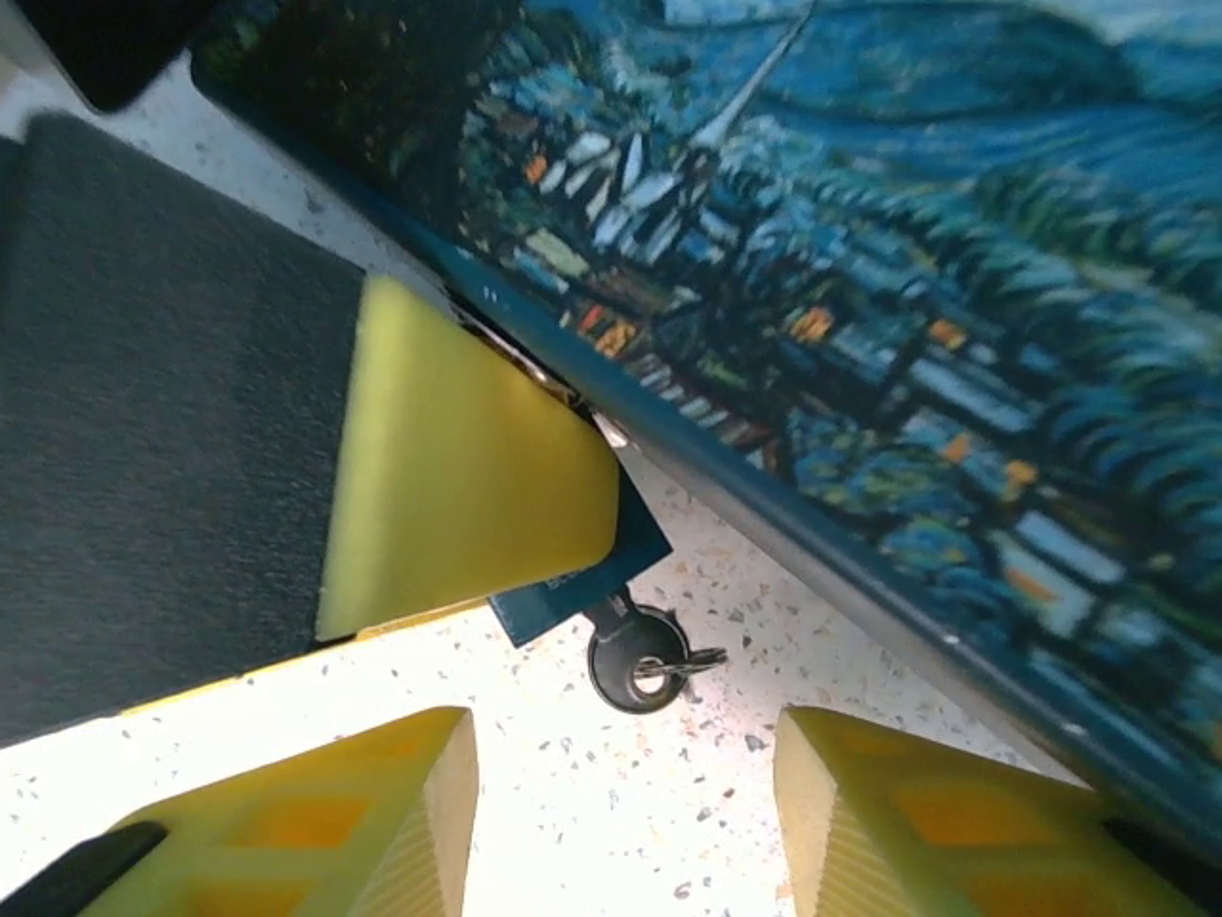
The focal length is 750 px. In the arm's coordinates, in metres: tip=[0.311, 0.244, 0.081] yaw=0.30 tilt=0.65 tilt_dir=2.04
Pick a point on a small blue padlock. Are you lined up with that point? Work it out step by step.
Small blue padlock: at (575, 579)
Where the gripper would land if lowered straight down: (664, 683)
Gap right in the picture ≈ -0.006 m
Gap up in the picture ≈ 0.021 m
Picture right, in the arm's axes = (cos(yaw), sin(yaw)) = (cos(0.30), sin(0.30)) = (0.955, 0.296)
Picture up, in the arm's axes = (-sin(yaw), cos(yaw)) = (-0.296, 0.955)
Move = gap right × picture right + gap up × picture up = -0.006 × (0.955, 0.296) + 0.021 × (-0.296, 0.955) = (-0.012, 0.018) m
New position = tip + move = (0.311, 0.244) + (-0.012, 0.018) = (0.299, 0.262) m
Length of the move = √((-0.012)² + 0.018²) = 0.022 m
Lined up (within 0.02 m)? 0.022 ≥ 0.02, so no
